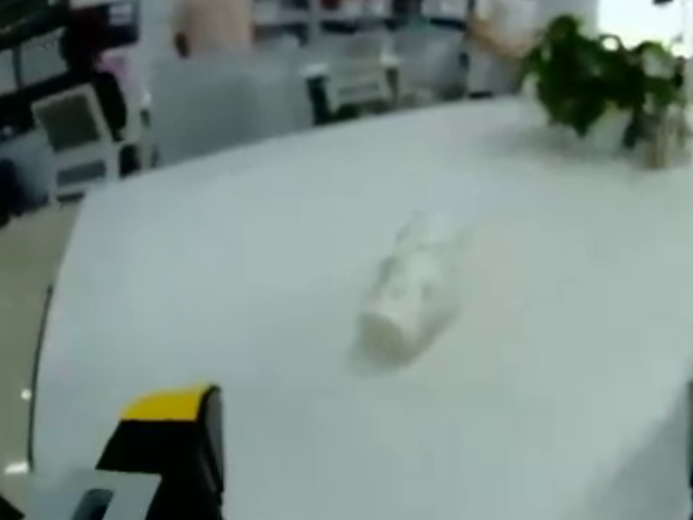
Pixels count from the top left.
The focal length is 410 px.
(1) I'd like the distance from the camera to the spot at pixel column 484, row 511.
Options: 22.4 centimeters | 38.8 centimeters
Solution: 22.4 centimeters
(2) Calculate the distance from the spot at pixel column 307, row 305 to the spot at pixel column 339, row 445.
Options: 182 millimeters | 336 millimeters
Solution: 182 millimeters
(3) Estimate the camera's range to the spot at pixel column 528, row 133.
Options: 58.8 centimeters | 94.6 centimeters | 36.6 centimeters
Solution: 94.6 centimeters
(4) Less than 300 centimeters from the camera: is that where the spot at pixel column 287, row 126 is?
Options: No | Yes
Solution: Yes
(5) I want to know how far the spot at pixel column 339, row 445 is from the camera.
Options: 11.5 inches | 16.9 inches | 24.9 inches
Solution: 11.5 inches
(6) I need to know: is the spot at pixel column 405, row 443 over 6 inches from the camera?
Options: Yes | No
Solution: Yes
